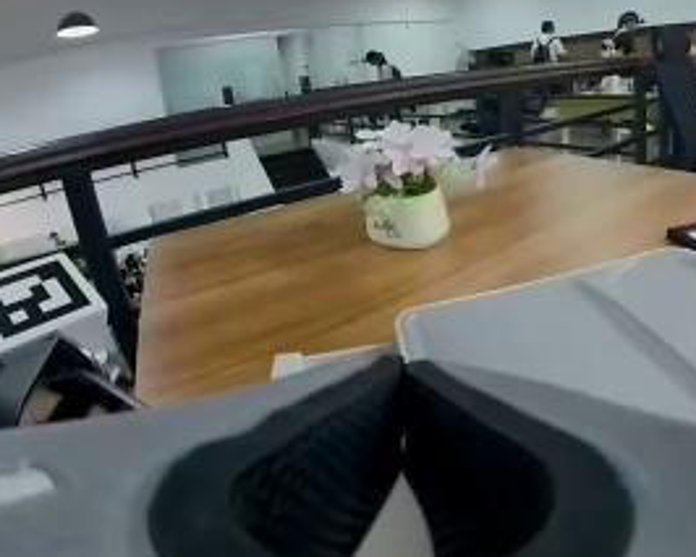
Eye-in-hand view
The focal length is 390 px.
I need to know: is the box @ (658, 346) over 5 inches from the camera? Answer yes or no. yes
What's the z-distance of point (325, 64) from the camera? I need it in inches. 201.1
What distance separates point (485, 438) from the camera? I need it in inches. 3.1
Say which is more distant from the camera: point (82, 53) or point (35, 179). point (82, 53)
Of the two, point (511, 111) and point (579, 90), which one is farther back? point (579, 90)
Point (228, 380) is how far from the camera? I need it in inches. 15.1
